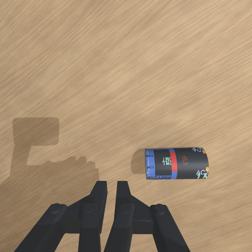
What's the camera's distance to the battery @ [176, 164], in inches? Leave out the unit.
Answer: 6.5
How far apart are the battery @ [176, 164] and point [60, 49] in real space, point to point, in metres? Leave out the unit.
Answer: 0.157
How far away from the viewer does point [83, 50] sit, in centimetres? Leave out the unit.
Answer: 15.5
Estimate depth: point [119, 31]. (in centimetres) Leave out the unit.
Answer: 14.8
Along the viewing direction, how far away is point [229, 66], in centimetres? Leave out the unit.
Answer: 15.5
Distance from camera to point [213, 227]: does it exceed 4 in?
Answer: Yes.
